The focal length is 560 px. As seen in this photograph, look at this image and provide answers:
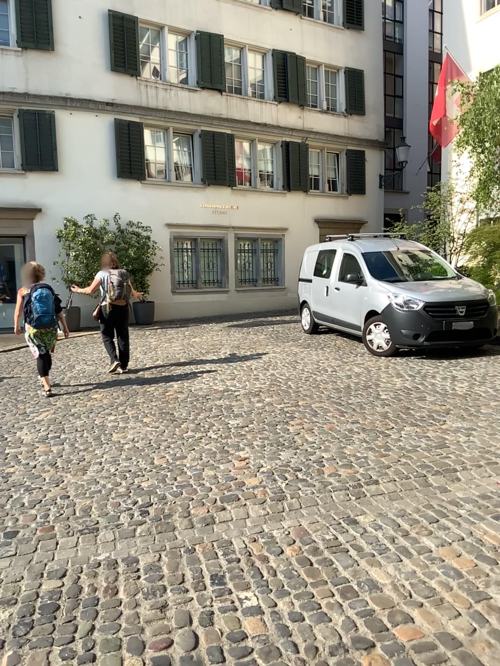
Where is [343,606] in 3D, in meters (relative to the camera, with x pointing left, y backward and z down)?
(-0.39, -2.34, 1.16)

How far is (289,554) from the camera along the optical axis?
2.79m

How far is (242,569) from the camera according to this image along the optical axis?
268cm

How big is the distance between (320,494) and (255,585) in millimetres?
1042

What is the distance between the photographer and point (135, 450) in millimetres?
4492

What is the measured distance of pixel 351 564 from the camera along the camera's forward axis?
266 cm

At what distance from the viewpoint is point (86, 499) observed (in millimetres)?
3633

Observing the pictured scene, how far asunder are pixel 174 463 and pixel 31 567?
146 centimetres

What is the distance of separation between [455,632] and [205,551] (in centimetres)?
126

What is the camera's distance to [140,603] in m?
2.45

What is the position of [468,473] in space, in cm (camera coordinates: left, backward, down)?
(-146, -371, 95)

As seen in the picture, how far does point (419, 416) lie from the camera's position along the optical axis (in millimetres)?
4926

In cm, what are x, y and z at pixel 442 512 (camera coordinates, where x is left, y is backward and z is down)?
(-109, -316, 103)

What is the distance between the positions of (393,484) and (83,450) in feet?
8.21

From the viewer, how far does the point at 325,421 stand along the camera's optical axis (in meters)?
4.91

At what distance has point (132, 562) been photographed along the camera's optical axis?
282 centimetres
